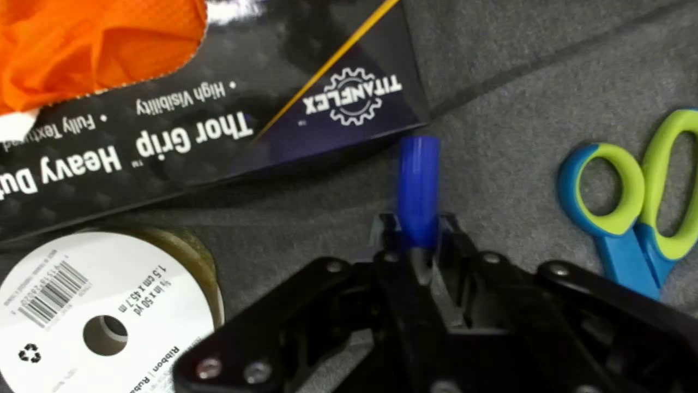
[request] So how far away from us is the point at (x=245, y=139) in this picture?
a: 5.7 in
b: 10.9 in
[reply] a
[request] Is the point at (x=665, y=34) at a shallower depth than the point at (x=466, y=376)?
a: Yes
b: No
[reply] b
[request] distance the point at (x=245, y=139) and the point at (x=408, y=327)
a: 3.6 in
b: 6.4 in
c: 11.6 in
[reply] a
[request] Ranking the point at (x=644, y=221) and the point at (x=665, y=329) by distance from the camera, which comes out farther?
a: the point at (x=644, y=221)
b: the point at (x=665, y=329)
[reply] a
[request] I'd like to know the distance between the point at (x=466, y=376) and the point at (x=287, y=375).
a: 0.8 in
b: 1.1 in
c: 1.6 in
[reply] c
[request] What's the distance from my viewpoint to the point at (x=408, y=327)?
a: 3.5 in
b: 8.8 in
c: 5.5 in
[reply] a
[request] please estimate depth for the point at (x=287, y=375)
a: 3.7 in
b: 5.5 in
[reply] a
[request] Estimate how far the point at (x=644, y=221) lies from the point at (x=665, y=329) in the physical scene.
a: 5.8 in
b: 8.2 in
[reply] a
